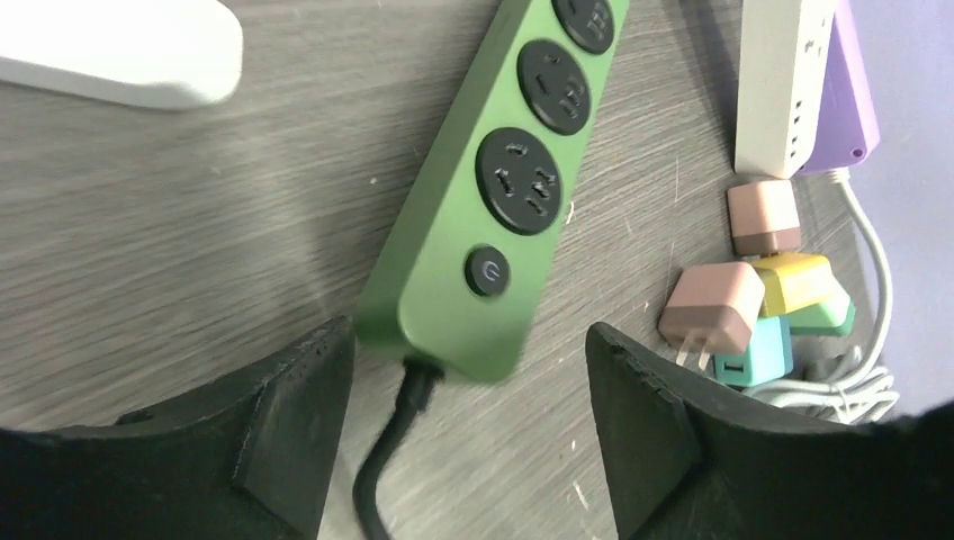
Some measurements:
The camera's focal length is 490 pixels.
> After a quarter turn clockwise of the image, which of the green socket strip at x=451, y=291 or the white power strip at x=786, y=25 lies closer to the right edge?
the white power strip
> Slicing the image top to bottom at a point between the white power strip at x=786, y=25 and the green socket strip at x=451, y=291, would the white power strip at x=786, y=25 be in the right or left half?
right
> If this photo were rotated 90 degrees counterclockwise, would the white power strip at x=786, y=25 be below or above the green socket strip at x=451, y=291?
above
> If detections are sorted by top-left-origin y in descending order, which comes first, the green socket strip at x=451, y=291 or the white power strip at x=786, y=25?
the green socket strip
